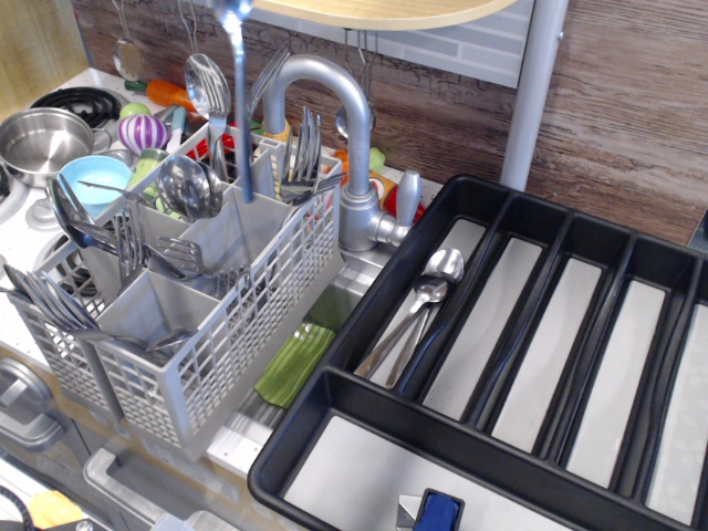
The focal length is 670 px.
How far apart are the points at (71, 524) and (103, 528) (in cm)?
1.4
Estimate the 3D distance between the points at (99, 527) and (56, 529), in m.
0.017
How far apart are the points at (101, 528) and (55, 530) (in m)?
0.018
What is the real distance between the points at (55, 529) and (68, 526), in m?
0.005
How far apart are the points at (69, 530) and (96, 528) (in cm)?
1.1
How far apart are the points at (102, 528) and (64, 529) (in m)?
0.015
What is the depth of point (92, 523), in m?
0.276
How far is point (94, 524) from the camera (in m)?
0.276
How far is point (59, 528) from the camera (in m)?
0.275
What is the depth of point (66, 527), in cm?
27.5
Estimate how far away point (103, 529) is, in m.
0.275
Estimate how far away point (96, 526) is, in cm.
27.6
